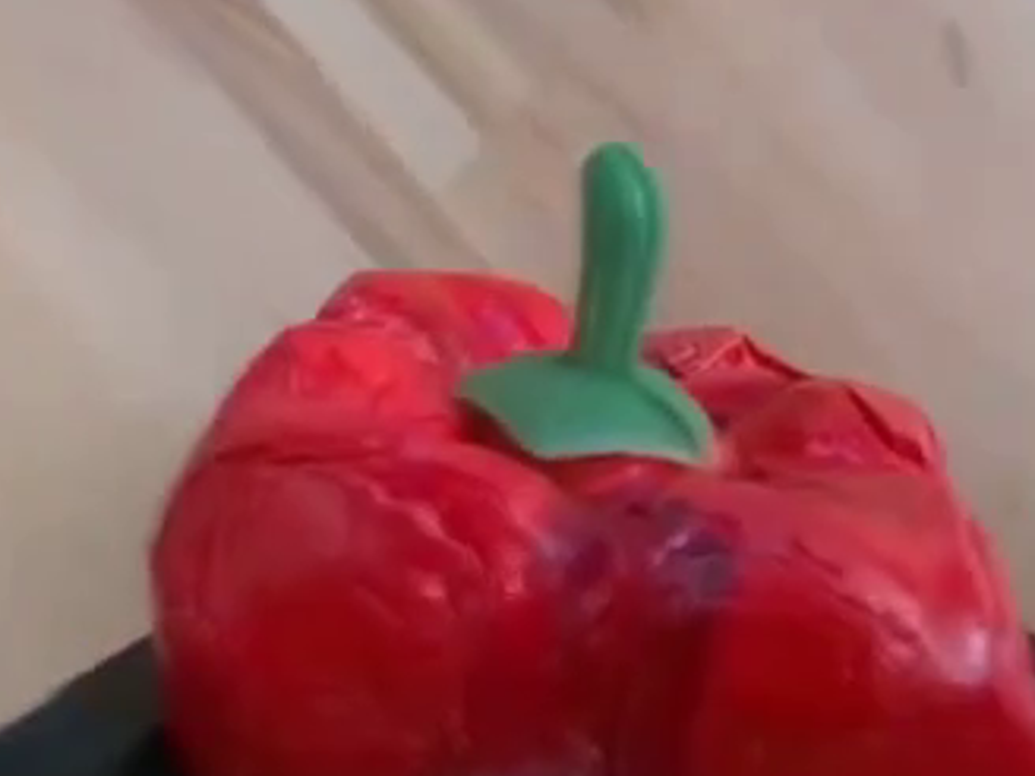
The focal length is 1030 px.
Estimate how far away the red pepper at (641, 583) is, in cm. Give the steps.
Physical size ≈ 5.7 cm
Opposite edges: (156, 583), (1005, 583)
Apparent size = 1005 - 156 = 849 px
Distance = focal length * physical size / apparent size = 1030 * 5.7 / 849 = 6.9 cm
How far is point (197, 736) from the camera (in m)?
0.070
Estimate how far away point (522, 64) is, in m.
0.123
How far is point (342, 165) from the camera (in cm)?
12.6
